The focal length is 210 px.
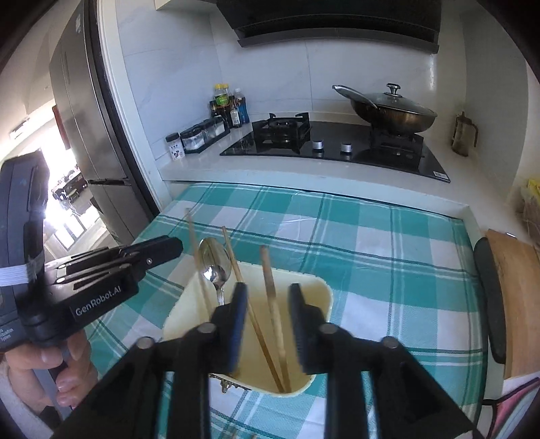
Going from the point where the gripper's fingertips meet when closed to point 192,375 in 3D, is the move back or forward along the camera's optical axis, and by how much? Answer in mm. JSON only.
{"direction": "back", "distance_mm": 75}

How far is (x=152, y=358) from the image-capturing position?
6.1 cm

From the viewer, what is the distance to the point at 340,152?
57.0 cm

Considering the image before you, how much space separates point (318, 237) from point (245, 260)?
157 millimetres

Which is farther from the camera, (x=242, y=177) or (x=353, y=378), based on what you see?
(x=242, y=177)

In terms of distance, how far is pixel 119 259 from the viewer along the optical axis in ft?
0.437

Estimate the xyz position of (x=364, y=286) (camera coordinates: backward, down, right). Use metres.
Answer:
(-0.322, 0.092, 0.170)

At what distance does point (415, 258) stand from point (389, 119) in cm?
40.2

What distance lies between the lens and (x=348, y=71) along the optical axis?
0.663m

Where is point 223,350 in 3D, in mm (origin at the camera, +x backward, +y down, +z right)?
(-75, 48, -18)

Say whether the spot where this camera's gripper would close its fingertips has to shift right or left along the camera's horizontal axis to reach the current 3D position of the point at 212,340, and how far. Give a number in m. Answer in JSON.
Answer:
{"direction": "left", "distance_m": 0.023}

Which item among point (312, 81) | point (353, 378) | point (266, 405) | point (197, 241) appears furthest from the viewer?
point (312, 81)

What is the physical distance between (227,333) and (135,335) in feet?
1.174

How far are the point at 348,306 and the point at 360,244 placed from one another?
142mm

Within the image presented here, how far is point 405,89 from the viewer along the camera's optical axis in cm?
60.0

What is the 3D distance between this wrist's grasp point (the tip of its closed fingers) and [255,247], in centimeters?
30.1

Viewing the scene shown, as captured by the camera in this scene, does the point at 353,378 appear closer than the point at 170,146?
Yes

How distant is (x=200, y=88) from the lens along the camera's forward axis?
0.785 meters

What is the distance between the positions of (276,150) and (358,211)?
1.120ft

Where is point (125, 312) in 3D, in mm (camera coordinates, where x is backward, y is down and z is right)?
(-342, 167, -299)

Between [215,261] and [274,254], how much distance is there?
0.192 m

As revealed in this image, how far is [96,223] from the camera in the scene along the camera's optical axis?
219.8 cm

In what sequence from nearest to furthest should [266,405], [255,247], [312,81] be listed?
[266,405], [255,247], [312,81]

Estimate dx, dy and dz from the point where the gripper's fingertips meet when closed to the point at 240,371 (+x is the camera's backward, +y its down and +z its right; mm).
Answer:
(-119, 162, -39)

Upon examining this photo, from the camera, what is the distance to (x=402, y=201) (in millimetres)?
431

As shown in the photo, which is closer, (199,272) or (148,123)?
(199,272)

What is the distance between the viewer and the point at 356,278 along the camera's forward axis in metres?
0.336
